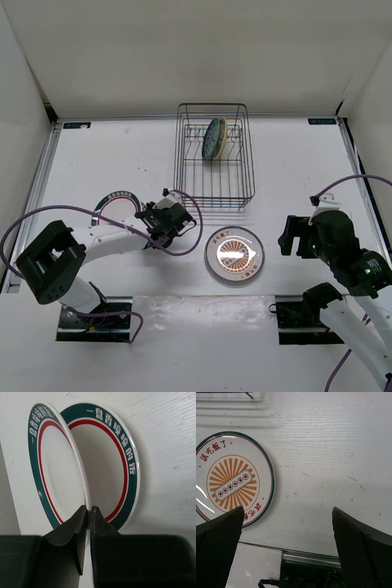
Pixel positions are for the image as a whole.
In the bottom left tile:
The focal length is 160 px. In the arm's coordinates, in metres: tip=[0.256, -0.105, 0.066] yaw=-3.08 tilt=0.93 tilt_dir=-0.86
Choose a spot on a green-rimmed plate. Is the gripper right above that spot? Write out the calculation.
Green-rimmed plate: pixel (63, 470)
Spot straight below the gripper: (118, 499)
Offset right in the picture ≈ -0.077 m
Offset up in the picture ≈ 0.033 m
Picture right, in the arm's axes = (cos(yaw), sin(yaw)) = (cos(-3.08), sin(-3.08)) = (-0.998, -0.062)
Picture up, in the arm's axes = (-sin(yaw), cos(yaw)) = (0.062, -0.998)
Move = offset right · picture right + offset up · picture up = -0.077 · (-0.998, -0.062) + 0.033 · (0.062, -0.998) = (0.079, -0.028) m
New position = tip + move = (0.256, -0.105) + (0.079, -0.028) = (0.335, -0.133) m
Distance to move = √(0.079² + (-0.028)²) = 0.084 m
Lined up (within 0.02 m)? 0.084 ≥ 0.02, so no
